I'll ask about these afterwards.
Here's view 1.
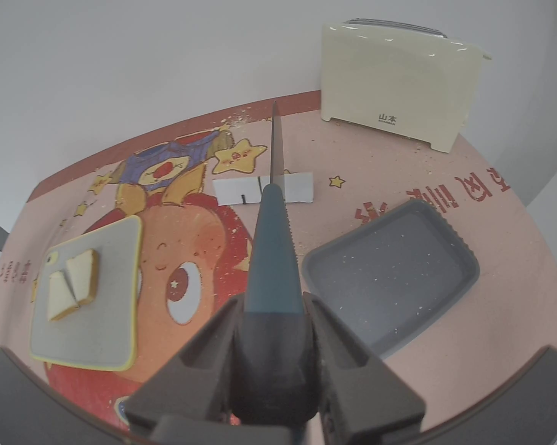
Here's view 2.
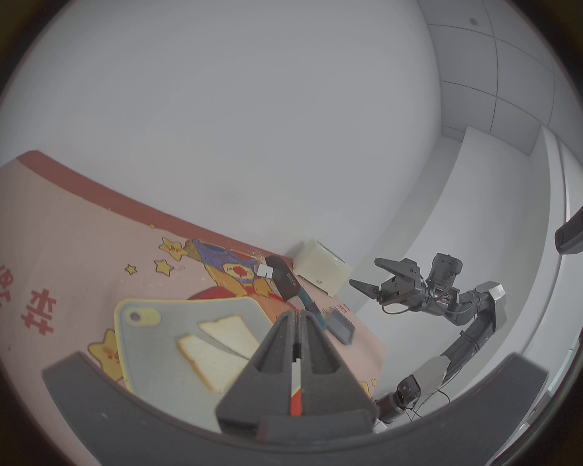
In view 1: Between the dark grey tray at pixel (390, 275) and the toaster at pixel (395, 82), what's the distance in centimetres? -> ~24.1 centimetres
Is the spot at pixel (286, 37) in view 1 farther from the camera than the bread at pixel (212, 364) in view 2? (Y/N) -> Y
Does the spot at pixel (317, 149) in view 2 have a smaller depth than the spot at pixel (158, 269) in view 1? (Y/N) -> N
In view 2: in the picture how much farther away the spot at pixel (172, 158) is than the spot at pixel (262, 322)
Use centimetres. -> ~6.9 centimetres
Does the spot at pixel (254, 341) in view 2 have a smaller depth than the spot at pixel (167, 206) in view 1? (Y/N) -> Y
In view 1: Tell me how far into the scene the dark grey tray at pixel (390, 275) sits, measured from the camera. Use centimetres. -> ~16.7 centimetres
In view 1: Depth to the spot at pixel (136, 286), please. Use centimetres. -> ~19.2 centimetres
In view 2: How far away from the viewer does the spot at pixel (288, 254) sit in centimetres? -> ~67.2 centimetres
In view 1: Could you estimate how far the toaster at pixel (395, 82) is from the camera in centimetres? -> ~19.8 centimetres
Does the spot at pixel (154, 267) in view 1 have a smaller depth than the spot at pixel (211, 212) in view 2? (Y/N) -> Y
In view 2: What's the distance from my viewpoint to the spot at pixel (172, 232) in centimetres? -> ~28.9 centimetres
